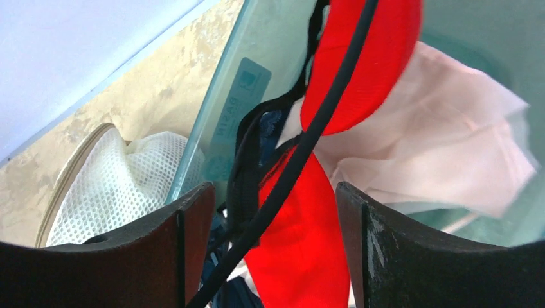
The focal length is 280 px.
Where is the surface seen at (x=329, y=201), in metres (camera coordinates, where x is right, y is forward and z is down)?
(0.036, 0.196, 0.030)

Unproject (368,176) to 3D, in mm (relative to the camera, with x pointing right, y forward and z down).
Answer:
(73, 224, 15)

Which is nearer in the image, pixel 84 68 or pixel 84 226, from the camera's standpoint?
pixel 84 226

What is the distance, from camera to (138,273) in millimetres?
69

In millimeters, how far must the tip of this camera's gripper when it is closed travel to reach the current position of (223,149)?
133

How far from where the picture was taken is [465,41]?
238 millimetres

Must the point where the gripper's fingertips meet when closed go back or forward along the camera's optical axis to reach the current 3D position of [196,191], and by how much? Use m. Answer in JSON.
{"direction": "back", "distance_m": 0.023}

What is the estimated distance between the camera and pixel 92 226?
24.7cm

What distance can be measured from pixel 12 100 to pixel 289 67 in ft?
1.509

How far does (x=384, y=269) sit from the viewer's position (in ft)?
0.278

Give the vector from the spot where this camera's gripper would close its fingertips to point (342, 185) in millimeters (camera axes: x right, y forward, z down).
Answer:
(34, -9, -2)

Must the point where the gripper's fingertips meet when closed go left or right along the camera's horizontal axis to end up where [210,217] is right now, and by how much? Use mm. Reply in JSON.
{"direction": "left", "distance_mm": 32}

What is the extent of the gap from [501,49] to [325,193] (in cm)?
18.9

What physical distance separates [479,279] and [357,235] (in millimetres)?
64

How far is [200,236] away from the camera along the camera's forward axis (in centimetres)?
12.2

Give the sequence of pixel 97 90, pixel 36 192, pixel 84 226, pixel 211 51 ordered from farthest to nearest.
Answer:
1. pixel 36 192
2. pixel 97 90
3. pixel 211 51
4. pixel 84 226

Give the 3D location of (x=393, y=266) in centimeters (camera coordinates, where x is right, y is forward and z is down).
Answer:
(3.2, 7.8, 3.0)

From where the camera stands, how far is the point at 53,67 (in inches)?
15.78

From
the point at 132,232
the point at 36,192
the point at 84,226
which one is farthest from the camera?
the point at 36,192

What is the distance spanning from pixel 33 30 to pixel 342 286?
449mm

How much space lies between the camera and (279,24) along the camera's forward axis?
0.247m

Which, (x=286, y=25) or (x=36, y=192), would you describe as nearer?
(x=286, y=25)

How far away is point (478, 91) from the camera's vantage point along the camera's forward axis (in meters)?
0.179

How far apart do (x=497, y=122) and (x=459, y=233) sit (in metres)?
0.088

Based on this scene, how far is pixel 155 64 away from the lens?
394 millimetres

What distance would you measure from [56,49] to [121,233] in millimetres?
427

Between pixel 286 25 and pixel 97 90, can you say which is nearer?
pixel 286 25
